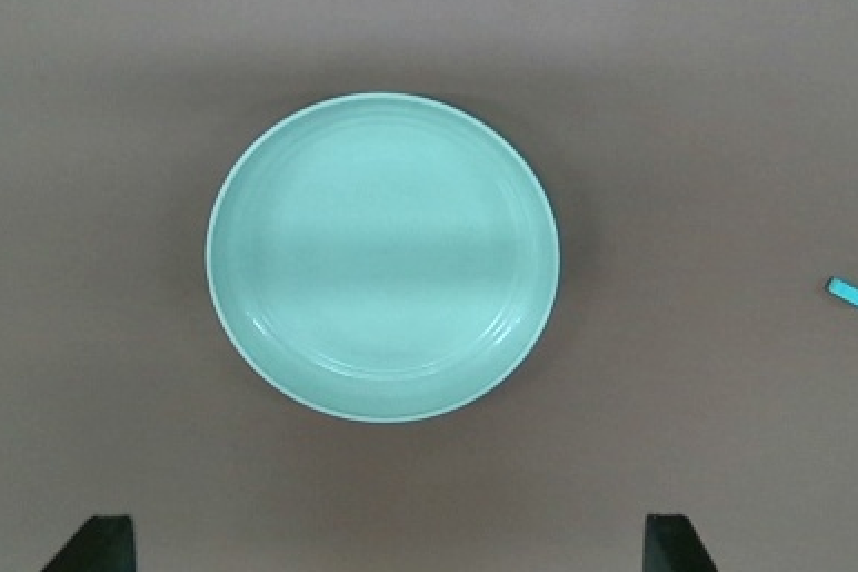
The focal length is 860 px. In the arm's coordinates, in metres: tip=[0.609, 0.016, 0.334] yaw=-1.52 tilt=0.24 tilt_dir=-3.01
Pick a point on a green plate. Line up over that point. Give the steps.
Green plate: at (383, 237)
Going straight down, the gripper lands at: (414, 124)
Error right in the picture: about -0.020 m
Error up in the picture: about -0.067 m
Picture right, in the arm's axes = (cos(yaw), sin(yaw)) = (cos(-1.52), sin(-1.52)) = (0.051, -0.999)
Picture up, in the arm's axes = (-sin(yaw), cos(yaw)) = (0.999, 0.051)
Move = error right * picture right + error up * picture up = -0.020 * (0.051, -0.999) + (-0.067) * (0.999, 0.051) = (-0.068, 0.017) m
Goal = tip + move = (0.609, 0.016) + (-0.068, 0.017) = (0.541, 0.033) m
Length of the move = sqrt((-0.068)^2 + 0.017^2) = 0.070 m
Lined up before the move (within 0.02 m)? 0.070 >= 0.02, so no
